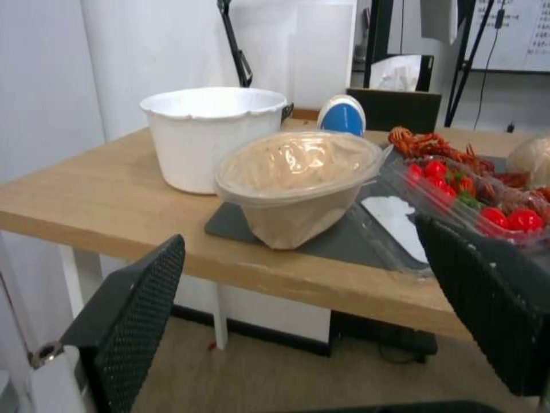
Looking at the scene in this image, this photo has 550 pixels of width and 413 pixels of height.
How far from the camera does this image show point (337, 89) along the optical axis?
79.3 cm

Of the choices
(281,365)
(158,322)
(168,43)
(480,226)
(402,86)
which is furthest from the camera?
(281,365)

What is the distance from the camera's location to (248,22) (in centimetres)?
83.2

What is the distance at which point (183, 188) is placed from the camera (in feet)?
1.33

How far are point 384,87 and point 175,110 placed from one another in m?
0.55

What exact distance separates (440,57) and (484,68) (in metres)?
0.34

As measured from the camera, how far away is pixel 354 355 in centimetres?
116.0

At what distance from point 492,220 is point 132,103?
3.539ft

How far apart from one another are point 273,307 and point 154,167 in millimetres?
788

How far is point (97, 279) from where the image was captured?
0.50 meters

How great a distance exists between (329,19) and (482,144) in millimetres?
445

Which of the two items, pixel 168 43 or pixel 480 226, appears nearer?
pixel 480 226

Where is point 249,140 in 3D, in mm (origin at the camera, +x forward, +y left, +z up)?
(380, 34, 70)

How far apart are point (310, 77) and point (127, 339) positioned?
796 mm

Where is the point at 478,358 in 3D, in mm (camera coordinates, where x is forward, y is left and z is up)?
(1166, -861, -473)

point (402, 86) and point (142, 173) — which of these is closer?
point (142, 173)

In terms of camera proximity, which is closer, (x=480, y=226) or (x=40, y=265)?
(x=480, y=226)

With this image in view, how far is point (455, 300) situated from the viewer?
0.10 metres

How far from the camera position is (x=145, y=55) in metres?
0.94

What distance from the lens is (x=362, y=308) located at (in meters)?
0.25

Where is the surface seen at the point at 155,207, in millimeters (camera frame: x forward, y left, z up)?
(379, 161, 1)

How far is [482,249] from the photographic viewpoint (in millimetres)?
85

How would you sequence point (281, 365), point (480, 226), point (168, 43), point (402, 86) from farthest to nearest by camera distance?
1. point (281, 365)
2. point (168, 43)
3. point (402, 86)
4. point (480, 226)
